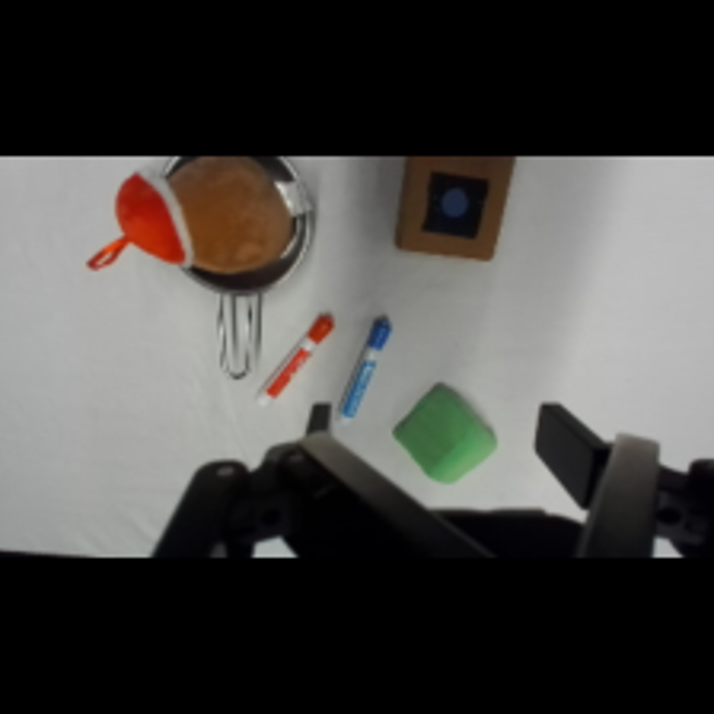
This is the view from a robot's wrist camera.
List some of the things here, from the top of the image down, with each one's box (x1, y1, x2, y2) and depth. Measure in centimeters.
1. brown cardboard box: [395, 156, 516, 261], 34.2 cm
2. metal pan: [166, 156, 316, 379], 35.5 cm
3. brown plush toy: [89, 156, 293, 274], 29.7 cm
4. red marker: [258, 316, 335, 405], 40.1 cm
5. blue marker: [341, 319, 392, 424], 39.9 cm
6. green block: [395, 386, 497, 484], 40.7 cm

